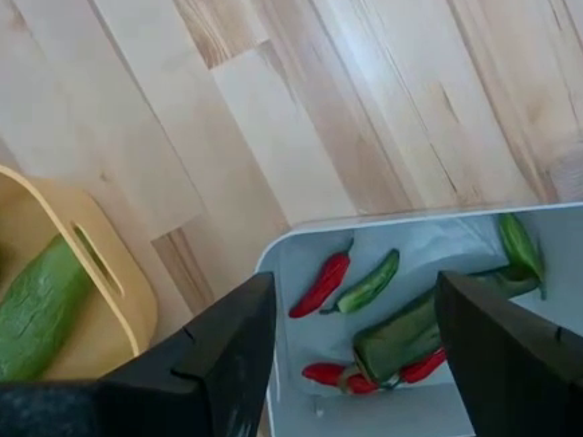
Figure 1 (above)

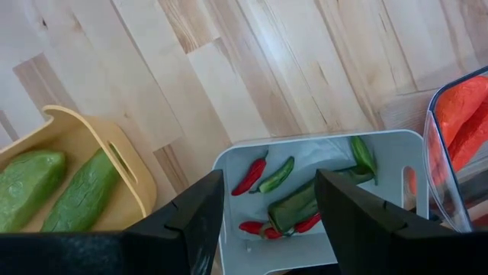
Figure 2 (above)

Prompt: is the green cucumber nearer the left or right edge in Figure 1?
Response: left

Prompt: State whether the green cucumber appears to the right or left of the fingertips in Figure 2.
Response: left

